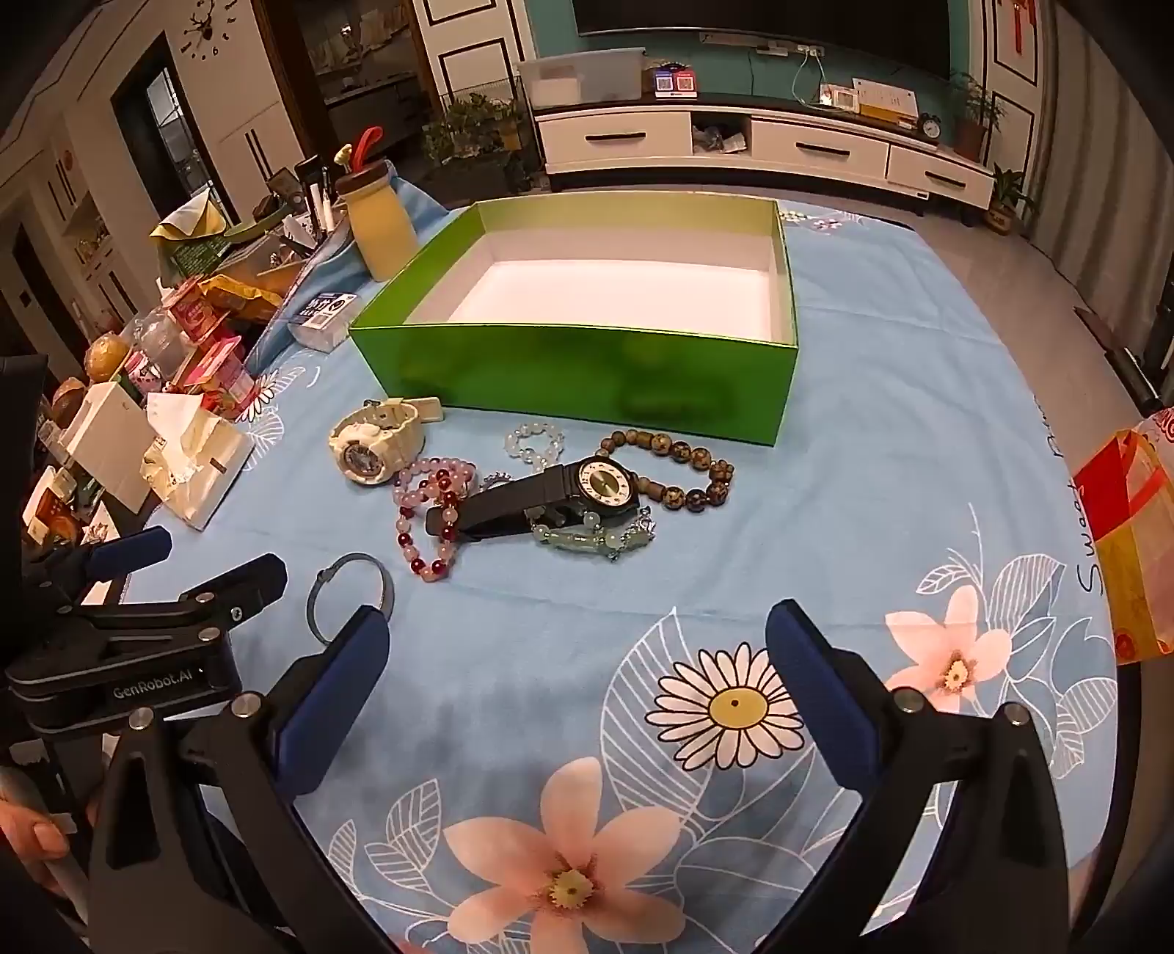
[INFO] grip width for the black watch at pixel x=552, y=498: 3 cm
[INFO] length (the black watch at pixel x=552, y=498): 10 cm
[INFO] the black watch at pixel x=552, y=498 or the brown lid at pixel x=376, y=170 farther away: the brown lid
